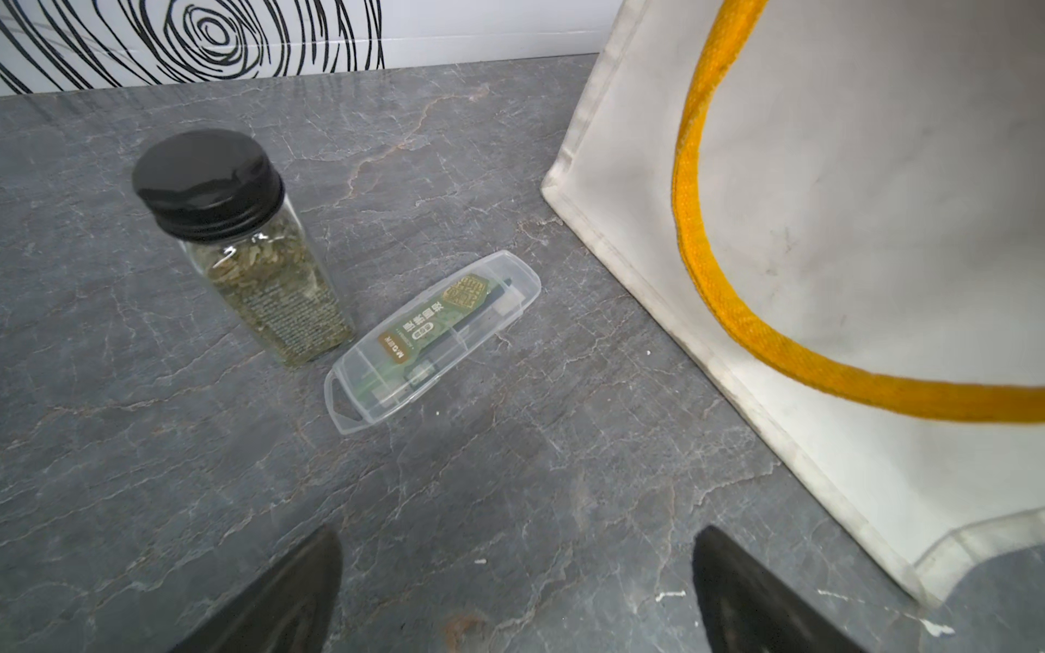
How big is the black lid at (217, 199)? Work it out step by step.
Physical span ≈ 4.2 cm
Opposite edges: (176, 135), (240, 235)
Apparent span = √((240 - 176)² + (235 - 135)²) = 119 px
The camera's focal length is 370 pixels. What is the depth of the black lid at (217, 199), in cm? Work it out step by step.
Depth = focal length × physical span / apparent span = 370 × 4.2 / 119 = 13.1 cm
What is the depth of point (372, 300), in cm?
23.4
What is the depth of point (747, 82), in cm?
18.5
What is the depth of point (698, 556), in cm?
9.2
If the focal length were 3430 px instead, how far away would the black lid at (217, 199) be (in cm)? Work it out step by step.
Depth = focal length × physical span / apparent span = 3430 × 4.2 / 119 = 121.1 cm
